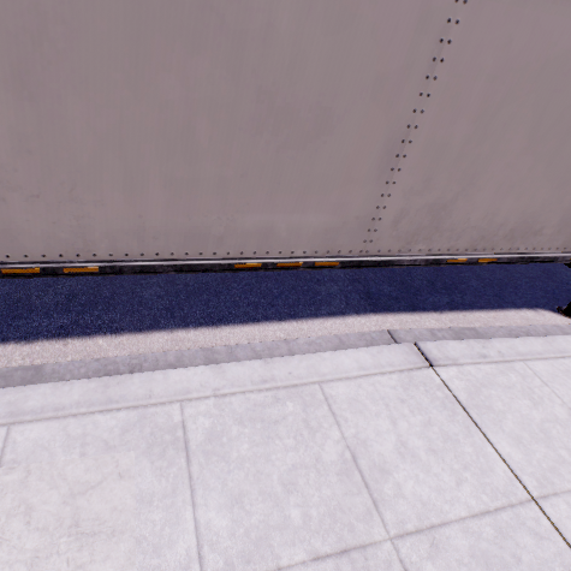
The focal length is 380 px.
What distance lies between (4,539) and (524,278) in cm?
773

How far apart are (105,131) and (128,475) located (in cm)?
234

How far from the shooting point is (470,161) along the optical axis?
3519mm

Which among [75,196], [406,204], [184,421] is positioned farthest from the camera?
[406,204]

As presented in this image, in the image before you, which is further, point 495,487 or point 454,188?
point 454,188

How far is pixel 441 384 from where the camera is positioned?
396 centimetres

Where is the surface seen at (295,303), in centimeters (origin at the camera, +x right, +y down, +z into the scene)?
(10, 21, 488)

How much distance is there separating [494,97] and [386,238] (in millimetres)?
1415

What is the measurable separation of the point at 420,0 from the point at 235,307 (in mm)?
3346

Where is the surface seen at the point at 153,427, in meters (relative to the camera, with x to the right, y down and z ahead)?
(-1.03, 1.09, 2.97)

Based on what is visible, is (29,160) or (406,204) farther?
(406,204)

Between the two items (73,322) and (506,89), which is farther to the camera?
(73,322)

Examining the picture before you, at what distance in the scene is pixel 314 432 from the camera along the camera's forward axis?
325 centimetres

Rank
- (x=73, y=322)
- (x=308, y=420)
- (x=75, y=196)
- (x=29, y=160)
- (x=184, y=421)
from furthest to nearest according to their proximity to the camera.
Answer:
(x=73, y=322) → (x=308, y=420) → (x=184, y=421) → (x=75, y=196) → (x=29, y=160)

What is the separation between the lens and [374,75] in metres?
2.72

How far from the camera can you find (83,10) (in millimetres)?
1923

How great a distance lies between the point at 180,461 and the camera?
2.83 meters

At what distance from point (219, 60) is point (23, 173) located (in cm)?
148

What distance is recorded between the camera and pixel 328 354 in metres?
3.92

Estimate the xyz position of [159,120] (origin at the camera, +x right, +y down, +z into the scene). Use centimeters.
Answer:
(-84, -110, 242)

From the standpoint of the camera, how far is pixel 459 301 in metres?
5.87

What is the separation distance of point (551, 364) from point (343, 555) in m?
3.46

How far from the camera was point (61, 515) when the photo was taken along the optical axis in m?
2.37
